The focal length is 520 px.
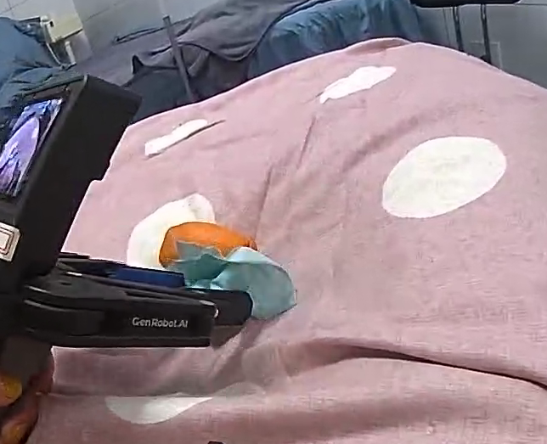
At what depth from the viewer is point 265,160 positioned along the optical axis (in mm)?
375

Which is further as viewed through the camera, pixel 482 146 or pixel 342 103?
pixel 342 103

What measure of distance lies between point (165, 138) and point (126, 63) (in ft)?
3.69

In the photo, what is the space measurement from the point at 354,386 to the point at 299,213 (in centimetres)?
17.0

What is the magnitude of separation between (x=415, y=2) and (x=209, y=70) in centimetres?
58.7

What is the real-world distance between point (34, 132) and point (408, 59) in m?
0.33

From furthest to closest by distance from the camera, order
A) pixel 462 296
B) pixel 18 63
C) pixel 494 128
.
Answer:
pixel 18 63
pixel 494 128
pixel 462 296

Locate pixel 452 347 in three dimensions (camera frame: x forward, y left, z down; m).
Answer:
(0.160, -0.058, 0.041)

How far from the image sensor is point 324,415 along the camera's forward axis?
0.16 metres

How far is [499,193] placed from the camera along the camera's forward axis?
238 millimetres

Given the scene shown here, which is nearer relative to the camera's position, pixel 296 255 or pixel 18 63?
pixel 296 255

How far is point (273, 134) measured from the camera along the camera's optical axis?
402 millimetres

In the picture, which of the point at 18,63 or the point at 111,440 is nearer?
the point at 111,440

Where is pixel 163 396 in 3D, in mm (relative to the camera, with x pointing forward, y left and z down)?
(211, 49, 71)

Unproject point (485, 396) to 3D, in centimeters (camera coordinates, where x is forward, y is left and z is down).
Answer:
(14.0, -6.2, 5.2)

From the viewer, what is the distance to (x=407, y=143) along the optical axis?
1.008ft

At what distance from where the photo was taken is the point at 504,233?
0.21 metres

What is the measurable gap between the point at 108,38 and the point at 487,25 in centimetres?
223.9

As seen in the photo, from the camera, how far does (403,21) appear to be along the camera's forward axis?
3.940 ft

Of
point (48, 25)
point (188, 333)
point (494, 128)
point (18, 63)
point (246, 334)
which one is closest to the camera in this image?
point (188, 333)

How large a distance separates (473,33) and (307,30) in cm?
51.0

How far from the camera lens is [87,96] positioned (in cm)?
19.3

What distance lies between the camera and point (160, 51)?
43.64 inches
